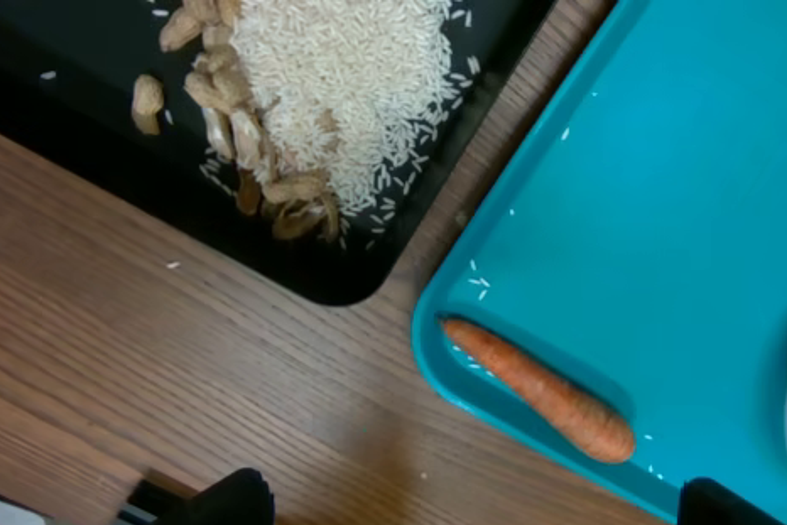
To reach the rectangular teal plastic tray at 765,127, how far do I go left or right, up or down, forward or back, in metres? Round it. 0.14 m to the right; 0.03 m up; 0.20 m forward
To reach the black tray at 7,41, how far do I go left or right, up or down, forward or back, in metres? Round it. 0.20 m to the left; 0.07 m up; 0.19 m forward
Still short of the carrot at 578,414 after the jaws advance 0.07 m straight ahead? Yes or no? Yes
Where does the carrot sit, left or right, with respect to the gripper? Right
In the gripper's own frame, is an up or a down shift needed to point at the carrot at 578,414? Down
